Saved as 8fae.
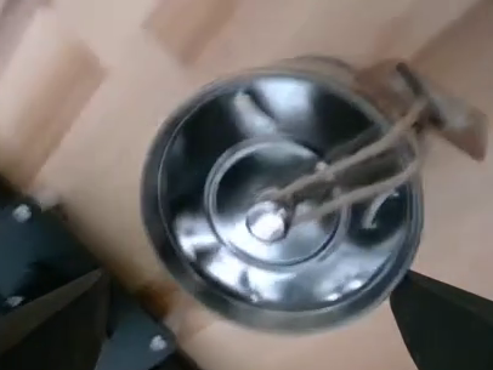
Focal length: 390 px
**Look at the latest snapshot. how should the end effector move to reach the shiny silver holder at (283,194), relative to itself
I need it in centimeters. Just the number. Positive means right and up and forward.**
(0.7, 2.7, 0.4)

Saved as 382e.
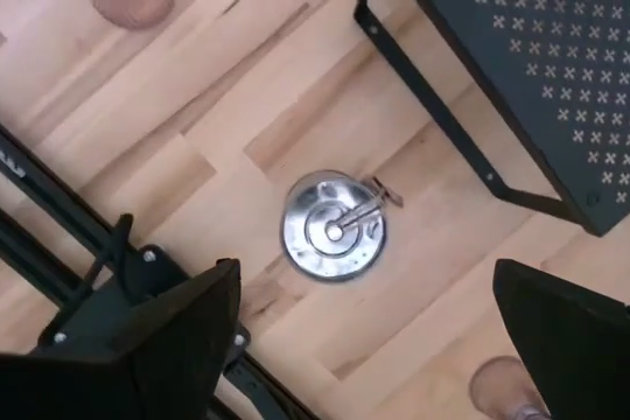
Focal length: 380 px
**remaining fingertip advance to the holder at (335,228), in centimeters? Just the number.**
14.8

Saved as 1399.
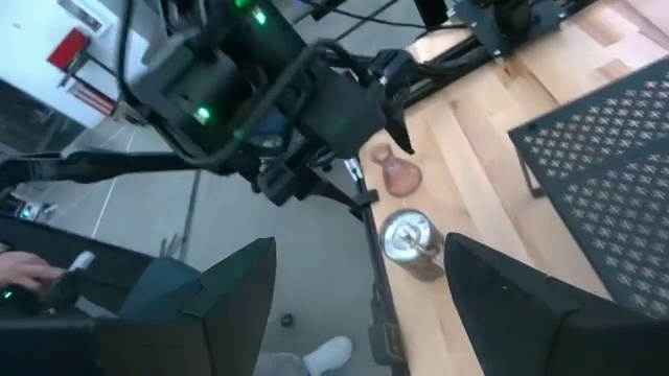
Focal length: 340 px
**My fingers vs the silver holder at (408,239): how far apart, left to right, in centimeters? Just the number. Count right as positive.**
9.0

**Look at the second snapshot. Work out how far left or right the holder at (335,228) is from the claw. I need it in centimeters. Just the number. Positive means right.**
-1.2

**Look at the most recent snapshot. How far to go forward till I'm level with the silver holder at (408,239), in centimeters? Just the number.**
30.1

